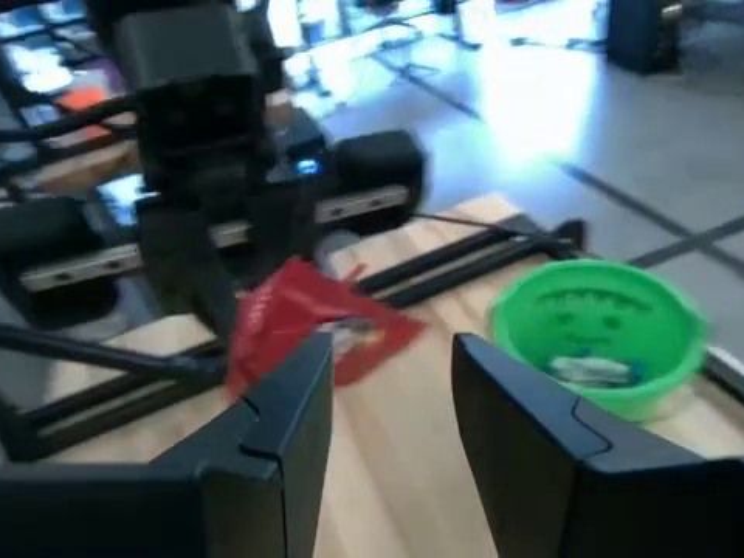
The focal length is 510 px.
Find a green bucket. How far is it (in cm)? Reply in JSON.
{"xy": [588, 307], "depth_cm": 50.9}
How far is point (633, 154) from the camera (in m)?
2.427
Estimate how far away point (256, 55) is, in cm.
19.5
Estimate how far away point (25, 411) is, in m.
0.601
